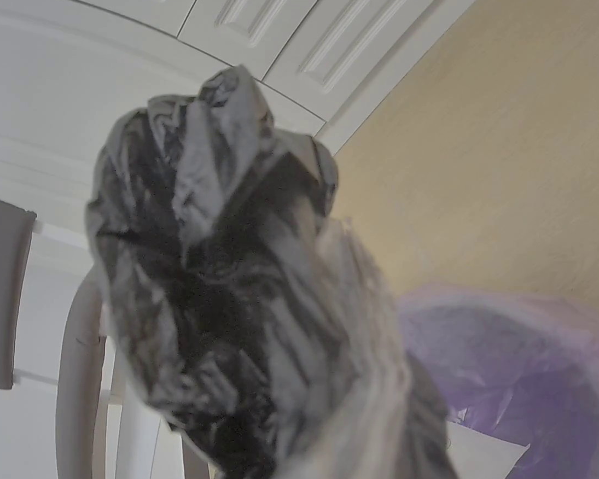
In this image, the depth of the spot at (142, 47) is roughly 43 cm.
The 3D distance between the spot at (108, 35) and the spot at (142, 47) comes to 7 cm.
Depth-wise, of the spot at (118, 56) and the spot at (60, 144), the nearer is the spot at (118, 56).
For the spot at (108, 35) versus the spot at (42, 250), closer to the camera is the spot at (108, 35).
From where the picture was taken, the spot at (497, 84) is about 41 cm away.
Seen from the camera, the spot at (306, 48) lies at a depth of 51 cm.
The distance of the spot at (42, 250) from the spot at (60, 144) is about 40 cm.
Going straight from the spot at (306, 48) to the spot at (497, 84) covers 36 cm.
